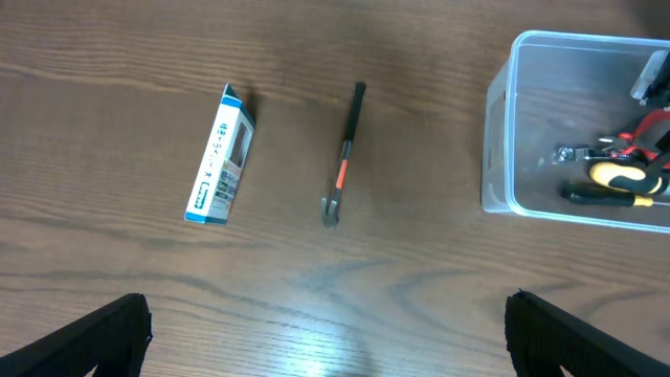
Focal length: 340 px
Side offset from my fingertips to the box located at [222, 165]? 11.8 centimeters to the left to line up with the box located at [222, 165].
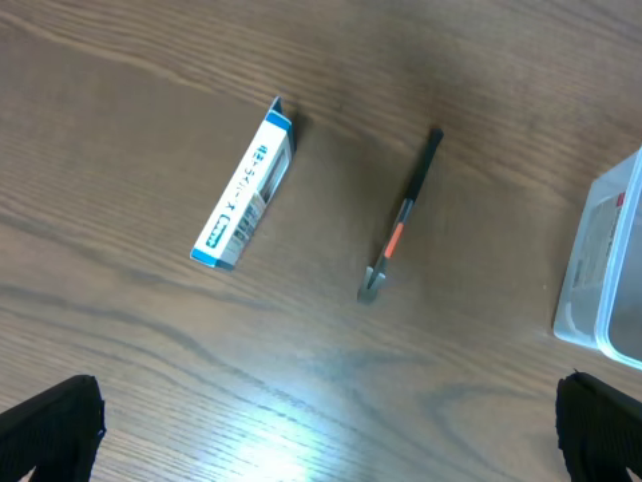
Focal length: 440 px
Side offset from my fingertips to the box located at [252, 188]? 7.2 centimeters to the left to line up with the box located at [252, 188].
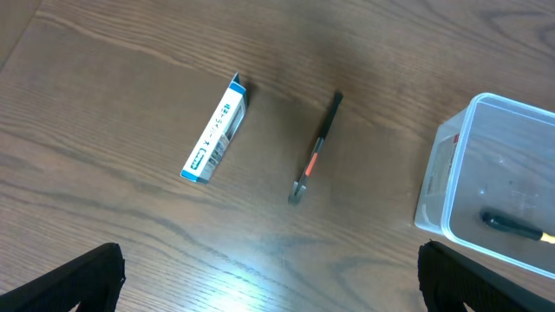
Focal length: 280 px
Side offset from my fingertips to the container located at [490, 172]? 31.4 centimeters to the right to line up with the container located at [490, 172].
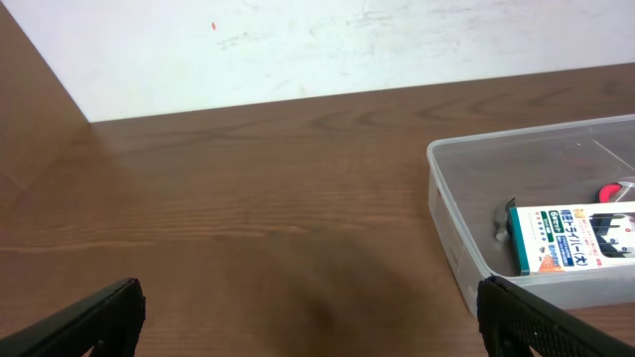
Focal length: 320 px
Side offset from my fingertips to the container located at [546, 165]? 30.0 centimeters to the right to line up with the container located at [546, 165].
